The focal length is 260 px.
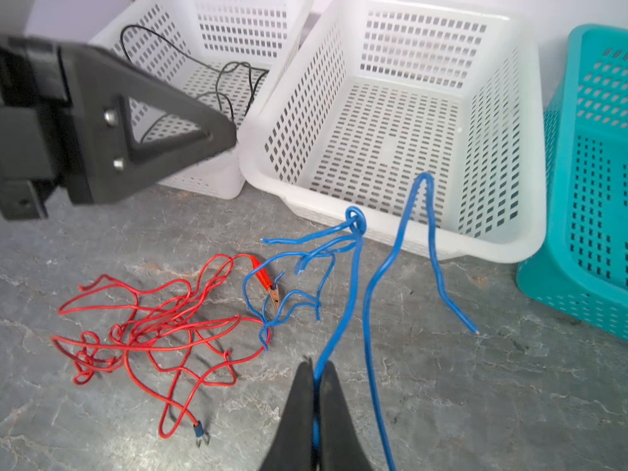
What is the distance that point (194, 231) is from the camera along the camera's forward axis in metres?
0.333

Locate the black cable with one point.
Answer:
[232, 67]

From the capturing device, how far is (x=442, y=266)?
0.992ft

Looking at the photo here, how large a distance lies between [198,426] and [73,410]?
0.125 m

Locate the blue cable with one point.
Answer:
[355, 218]

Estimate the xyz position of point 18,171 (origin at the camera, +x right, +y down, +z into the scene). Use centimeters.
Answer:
(-12.3, -2.5, 10.9)

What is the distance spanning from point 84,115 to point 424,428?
315 millimetres

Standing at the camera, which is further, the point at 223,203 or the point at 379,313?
the point at 223,203

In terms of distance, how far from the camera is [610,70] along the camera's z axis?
1.080ft

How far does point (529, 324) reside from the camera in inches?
10.76

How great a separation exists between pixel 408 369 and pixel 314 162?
0.256 metres

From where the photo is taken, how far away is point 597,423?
0.237m

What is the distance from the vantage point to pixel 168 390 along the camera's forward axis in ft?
0.853

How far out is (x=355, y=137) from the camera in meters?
0.382

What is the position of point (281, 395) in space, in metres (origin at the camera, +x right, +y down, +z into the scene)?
(-0.031, 0.141, 0.255)

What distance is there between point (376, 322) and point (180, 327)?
0.671ft

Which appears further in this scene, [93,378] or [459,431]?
[93,378]

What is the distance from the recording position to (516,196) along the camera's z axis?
236 millimetres

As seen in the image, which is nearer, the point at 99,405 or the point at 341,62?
the point at 99,405
